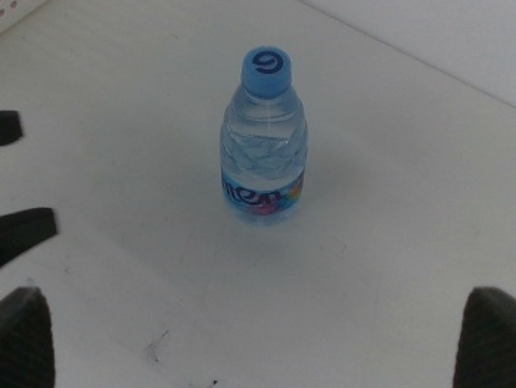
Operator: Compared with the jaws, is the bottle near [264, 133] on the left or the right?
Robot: For the bottle near [264, 133], it's right.
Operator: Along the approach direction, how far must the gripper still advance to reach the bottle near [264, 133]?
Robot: About 33.1 cm along the axis.
